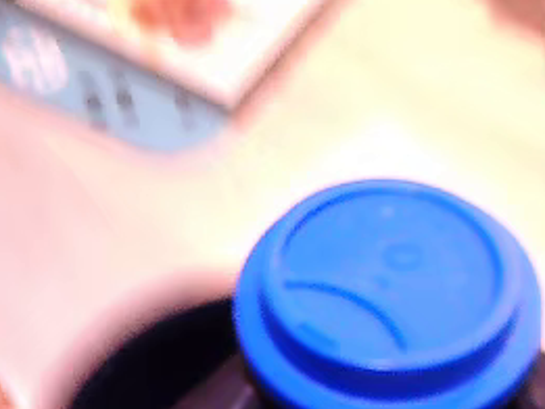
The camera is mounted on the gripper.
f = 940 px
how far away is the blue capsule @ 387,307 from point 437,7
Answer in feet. 4.7 feet
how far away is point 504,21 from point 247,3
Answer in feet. 1.4 feet
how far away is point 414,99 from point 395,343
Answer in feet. 4.1 feet
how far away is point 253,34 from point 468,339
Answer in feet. 4.2 feet
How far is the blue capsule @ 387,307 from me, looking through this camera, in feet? 0.3 feet
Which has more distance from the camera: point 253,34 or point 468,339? point 253,34
